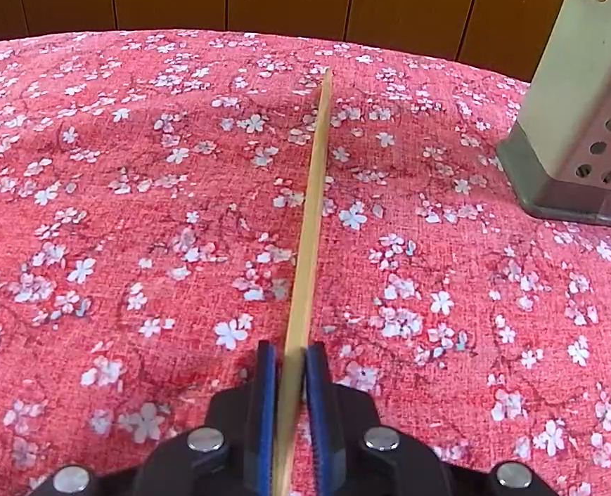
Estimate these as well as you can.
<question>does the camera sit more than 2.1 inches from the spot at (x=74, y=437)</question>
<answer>Yes</answer>
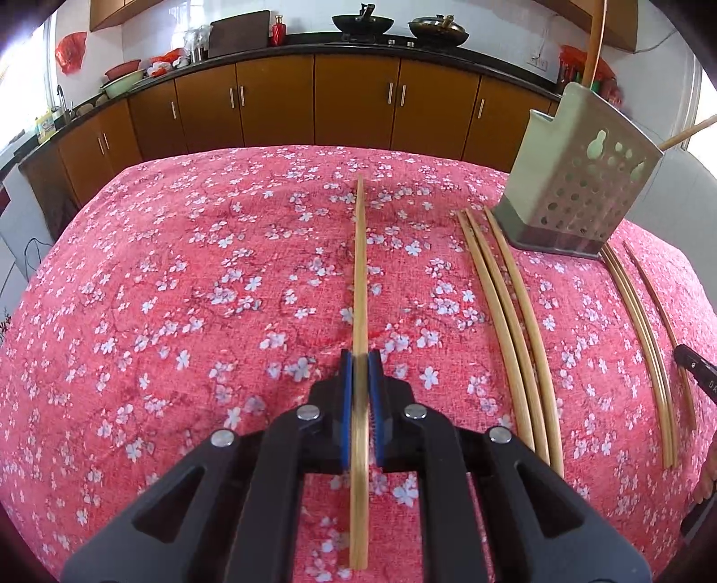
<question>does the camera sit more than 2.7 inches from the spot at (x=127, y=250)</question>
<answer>Yes</answer>
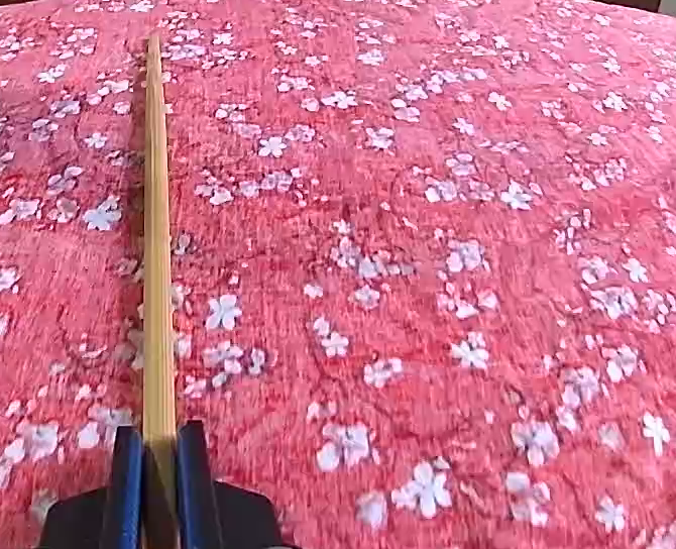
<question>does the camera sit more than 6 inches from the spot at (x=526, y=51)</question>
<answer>Yes</answer>
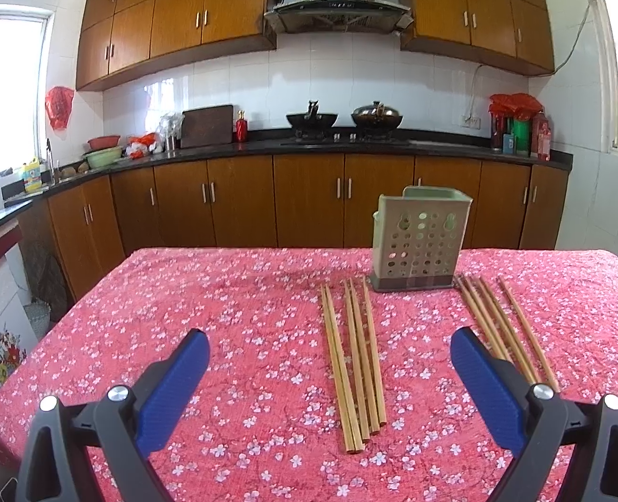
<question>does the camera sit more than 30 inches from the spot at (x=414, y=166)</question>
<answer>Yes</answer>
